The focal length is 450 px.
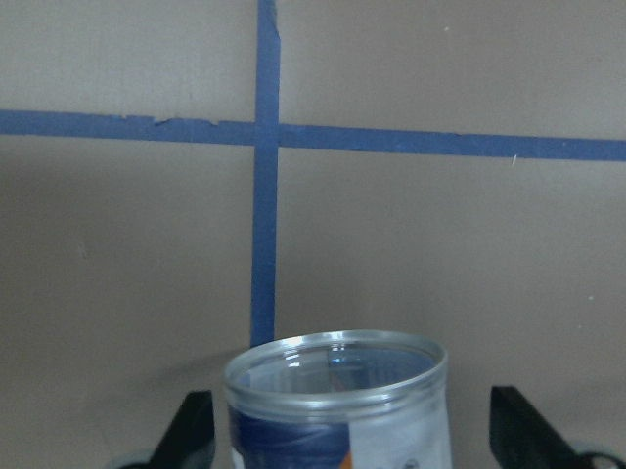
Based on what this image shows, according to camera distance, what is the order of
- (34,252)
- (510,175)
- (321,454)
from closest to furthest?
1. (321,454)
2. (34,252)
3. (510,175)

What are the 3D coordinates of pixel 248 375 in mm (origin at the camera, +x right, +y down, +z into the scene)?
(-27, 57, 184)

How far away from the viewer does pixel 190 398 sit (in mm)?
140

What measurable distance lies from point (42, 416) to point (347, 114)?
175 mm

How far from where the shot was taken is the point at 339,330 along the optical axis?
19.3 cm

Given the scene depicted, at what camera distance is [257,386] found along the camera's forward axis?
0.19 metres

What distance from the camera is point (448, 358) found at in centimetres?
19.8

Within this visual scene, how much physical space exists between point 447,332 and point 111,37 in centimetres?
18.7

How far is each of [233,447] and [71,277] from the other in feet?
0.32

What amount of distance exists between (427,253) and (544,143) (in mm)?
73

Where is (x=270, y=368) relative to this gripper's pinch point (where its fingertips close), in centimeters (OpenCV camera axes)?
(-3.0, -0.3, 2.7)

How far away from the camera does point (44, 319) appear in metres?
0.18

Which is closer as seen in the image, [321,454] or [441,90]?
[321,454]

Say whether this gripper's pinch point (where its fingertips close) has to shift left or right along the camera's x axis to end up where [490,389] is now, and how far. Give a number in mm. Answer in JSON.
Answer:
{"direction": "right", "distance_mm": 66}

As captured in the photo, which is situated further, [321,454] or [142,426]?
[142,426]

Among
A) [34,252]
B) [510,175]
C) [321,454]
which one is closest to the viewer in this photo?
[321,454]

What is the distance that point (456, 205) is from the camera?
0.20 metres

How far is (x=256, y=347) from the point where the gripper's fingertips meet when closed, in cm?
4.7

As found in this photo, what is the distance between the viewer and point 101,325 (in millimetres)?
183

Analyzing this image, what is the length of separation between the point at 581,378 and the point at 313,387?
122mm

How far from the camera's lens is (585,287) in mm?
204

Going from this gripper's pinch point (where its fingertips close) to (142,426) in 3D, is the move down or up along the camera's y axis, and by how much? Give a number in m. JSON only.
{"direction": "down", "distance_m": 0.020}

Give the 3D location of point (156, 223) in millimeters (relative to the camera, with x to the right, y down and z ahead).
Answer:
(-64, -5, 185)

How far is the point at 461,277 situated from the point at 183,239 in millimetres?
120

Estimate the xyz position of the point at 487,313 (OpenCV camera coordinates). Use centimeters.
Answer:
(7.6, 3.4, 20.0)

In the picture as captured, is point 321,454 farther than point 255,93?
No

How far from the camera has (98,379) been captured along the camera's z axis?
18.3 centimetres
